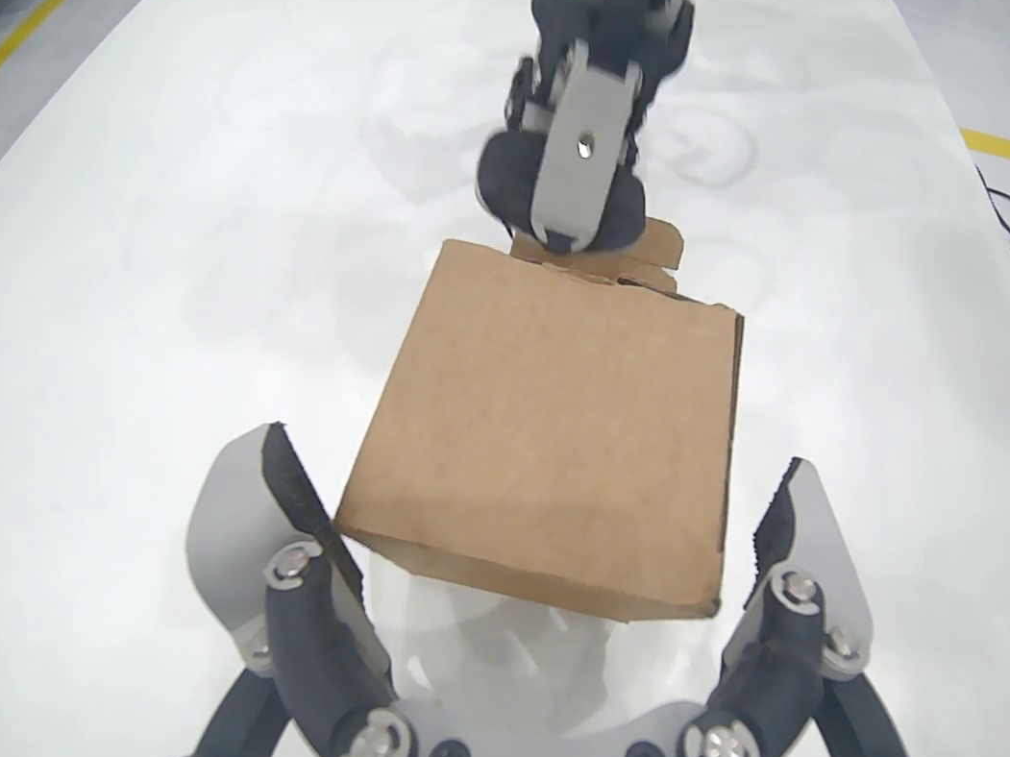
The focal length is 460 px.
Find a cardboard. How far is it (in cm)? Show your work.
Location: (544, 451)
Edge pixels: (384, 394), (728, 479)
Size in the image = √((728 - 384)² + (479 - 394)²) = 354 px
Physical size ≈ 7.9 cm
Depth = focal length × physical size / size in the image = 460 × 7.9 / 354 = 10.3 cm
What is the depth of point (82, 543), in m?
0.153
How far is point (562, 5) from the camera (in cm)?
12.5
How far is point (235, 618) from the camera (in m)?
0.082
